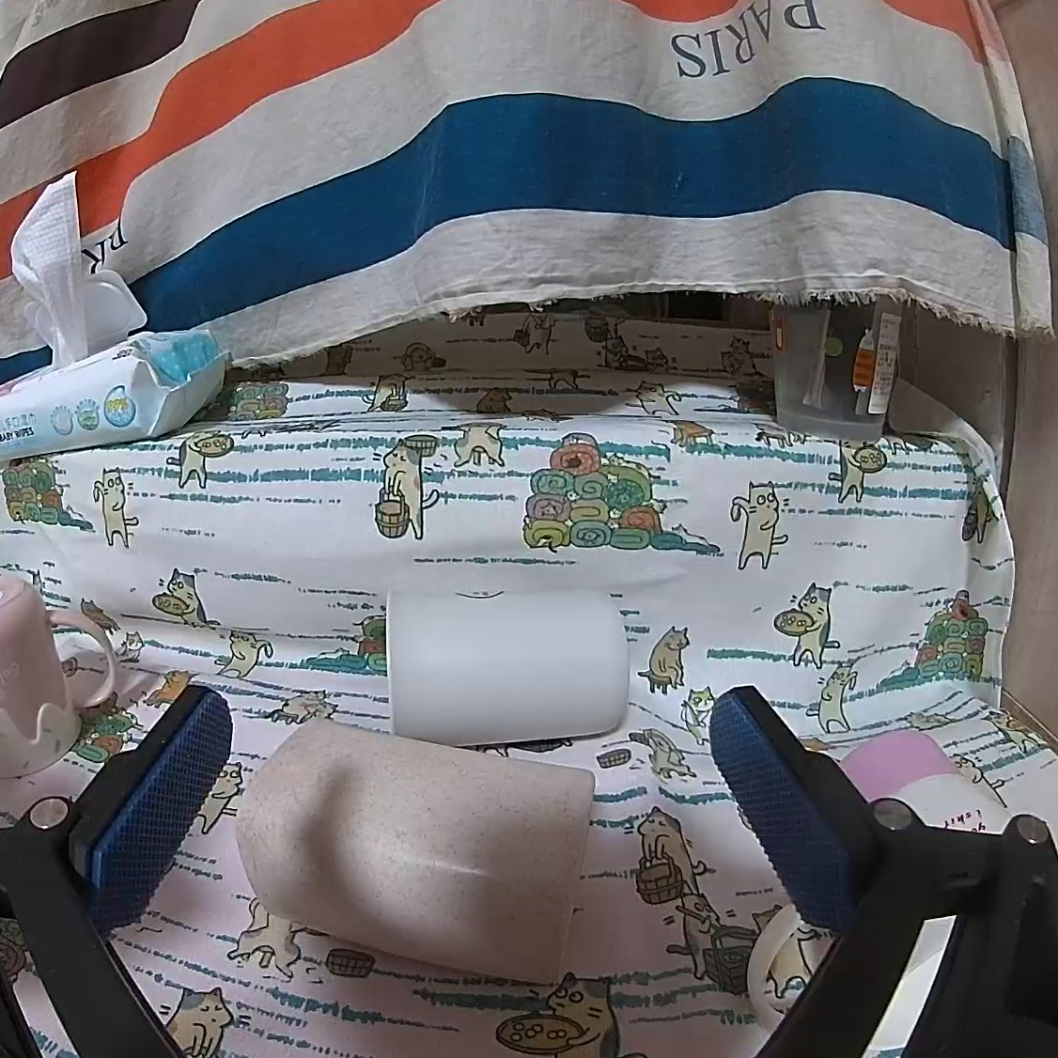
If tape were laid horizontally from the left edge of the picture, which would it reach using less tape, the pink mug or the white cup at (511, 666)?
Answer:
the pink mug
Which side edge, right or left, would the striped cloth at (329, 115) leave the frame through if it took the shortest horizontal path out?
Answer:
left
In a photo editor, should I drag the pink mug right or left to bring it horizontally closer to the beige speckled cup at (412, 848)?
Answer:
right
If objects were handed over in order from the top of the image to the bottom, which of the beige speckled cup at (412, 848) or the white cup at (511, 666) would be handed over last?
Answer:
the beige speckled cup
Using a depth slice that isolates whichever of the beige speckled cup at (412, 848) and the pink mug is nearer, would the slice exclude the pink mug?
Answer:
yes
